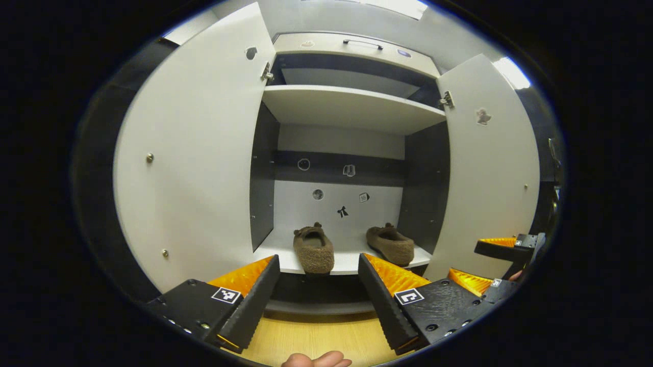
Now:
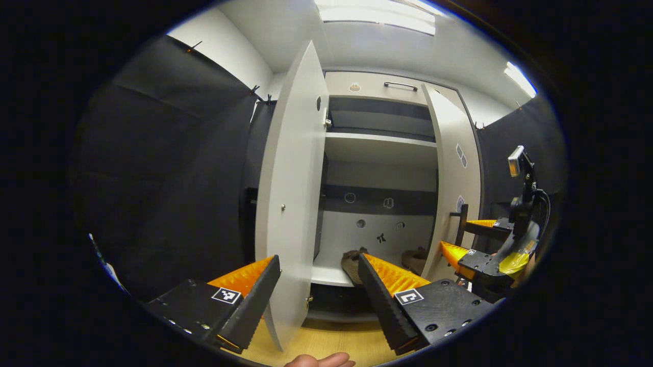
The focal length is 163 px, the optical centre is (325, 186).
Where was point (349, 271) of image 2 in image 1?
[299, 253]
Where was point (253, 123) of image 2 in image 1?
hidden
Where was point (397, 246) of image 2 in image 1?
[361, 222]
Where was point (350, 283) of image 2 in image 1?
[301, 268]
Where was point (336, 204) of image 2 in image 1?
[288, 172]
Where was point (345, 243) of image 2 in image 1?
[299, 218]
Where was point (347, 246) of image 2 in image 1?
[301, 222]
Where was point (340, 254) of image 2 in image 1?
[292, 231]
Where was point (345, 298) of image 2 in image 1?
[306, 283]
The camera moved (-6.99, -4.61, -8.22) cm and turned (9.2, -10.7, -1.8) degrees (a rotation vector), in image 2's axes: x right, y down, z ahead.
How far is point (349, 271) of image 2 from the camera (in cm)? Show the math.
Match in image 1: (299, 253)
Lens distortion: too large to triangulate
Depth by eye ≈ 39.4 cm
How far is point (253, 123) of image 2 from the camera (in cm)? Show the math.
Match in image 1: hidden, so can't triangulate
Depth by eye ≈ 85.4 cm
